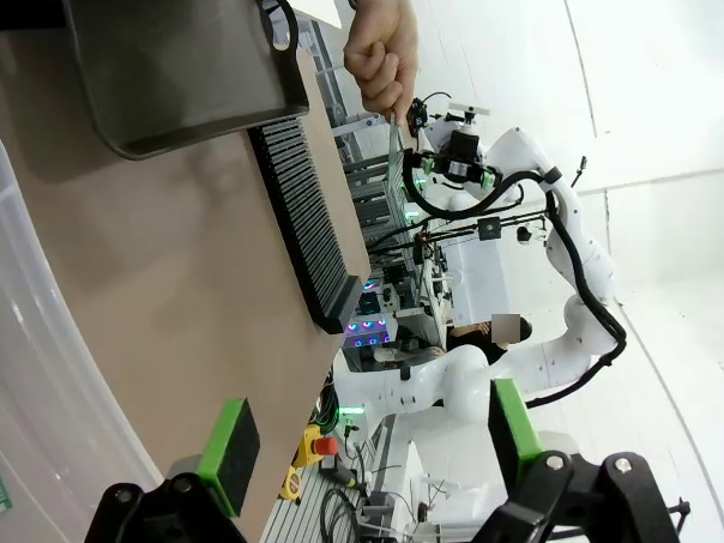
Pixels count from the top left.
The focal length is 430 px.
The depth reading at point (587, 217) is 4.2 metres.
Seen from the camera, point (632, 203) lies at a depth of 4.1 metres.
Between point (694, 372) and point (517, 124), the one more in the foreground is point (694, 372).
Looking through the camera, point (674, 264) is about 4.3 metres away.
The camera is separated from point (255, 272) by 0.6 metres.
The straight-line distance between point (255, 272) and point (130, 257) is 0.2 metres.
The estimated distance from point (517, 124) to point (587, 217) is 1.3 metres.
